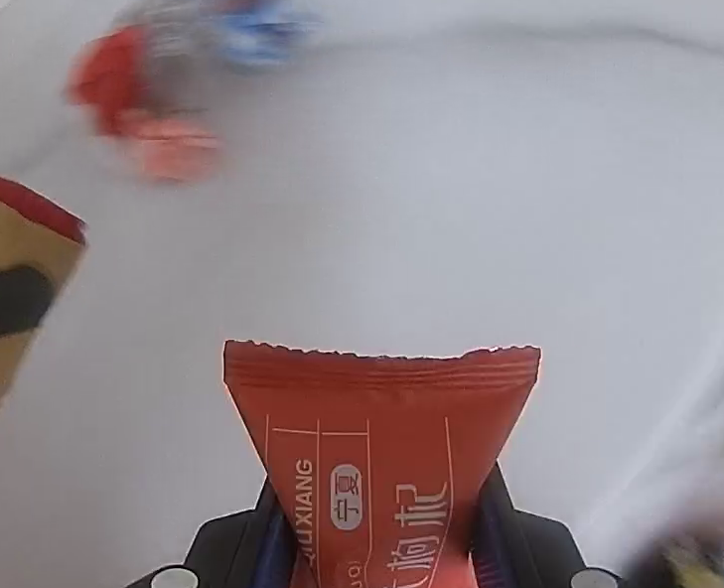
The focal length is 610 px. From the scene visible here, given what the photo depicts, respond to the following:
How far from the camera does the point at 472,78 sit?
296mm

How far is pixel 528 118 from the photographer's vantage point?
274 millimetres

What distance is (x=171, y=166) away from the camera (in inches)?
13.23

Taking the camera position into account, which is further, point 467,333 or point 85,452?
point 85,452

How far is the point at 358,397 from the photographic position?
9.1cm

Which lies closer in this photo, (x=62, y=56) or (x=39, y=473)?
(x=39, y=473)

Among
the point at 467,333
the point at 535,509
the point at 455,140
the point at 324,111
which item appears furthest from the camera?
the point at 324,111

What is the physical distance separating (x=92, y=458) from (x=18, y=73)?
46.5cm

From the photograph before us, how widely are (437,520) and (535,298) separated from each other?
161mm

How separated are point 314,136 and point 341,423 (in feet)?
0.837

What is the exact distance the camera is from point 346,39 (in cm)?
34.7

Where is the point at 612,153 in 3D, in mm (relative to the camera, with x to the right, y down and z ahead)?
(110, -63, 250)

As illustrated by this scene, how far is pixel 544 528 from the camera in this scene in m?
0.084

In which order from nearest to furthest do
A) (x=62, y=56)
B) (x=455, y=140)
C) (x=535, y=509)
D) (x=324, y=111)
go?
(x=535, y=509) < (x=455, y=140) < (x=324, y=111) < (x=62, y=56)

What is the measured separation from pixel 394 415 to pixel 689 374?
16.2 centimetres

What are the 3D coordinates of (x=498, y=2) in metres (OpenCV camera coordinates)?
(0.076, -0.166, 0.313)

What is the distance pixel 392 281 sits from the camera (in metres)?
0.268

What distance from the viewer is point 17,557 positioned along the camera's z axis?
0.294m

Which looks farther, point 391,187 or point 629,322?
point 391,187

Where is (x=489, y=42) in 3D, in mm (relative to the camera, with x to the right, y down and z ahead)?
(67, -135, 303)

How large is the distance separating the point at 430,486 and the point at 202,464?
0.668ft

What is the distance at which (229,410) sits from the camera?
0.900 feet

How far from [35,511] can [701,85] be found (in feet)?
1.367
